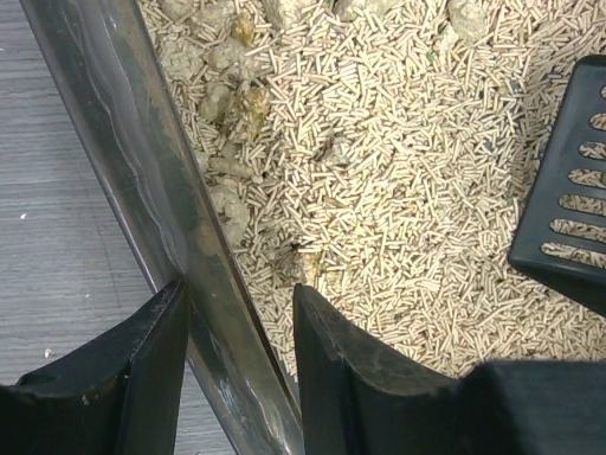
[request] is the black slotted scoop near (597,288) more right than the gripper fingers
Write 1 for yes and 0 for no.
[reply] 1
